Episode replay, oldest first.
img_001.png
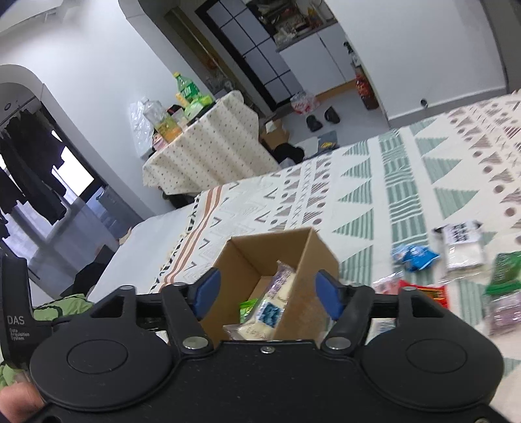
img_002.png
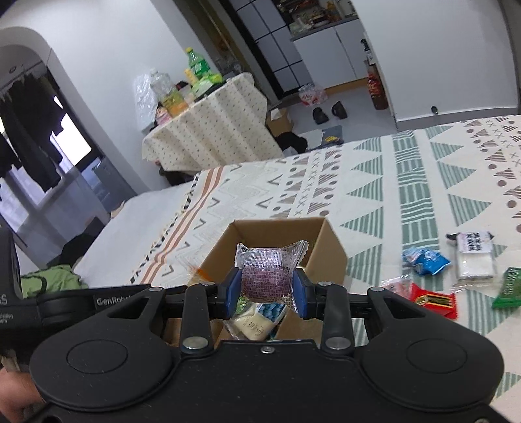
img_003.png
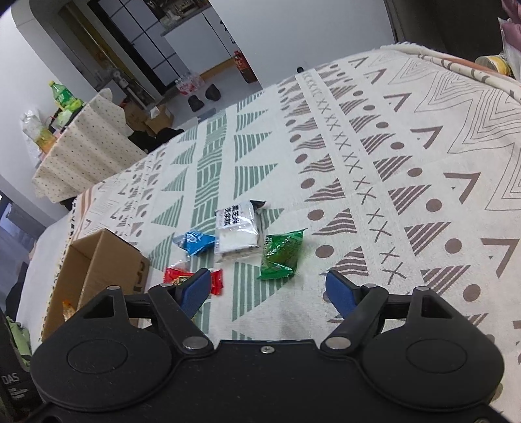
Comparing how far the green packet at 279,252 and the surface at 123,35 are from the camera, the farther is the surface at 123,35.
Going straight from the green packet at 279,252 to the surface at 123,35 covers 3532 mm.
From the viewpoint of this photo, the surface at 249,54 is 1188 mm away.
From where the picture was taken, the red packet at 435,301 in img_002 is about 190 mm away.
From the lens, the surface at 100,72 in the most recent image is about 2159 mm away.
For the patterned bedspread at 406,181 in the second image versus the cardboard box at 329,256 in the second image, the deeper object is the patterned bedspread.
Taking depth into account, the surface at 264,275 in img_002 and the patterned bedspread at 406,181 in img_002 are 356 mm apart.
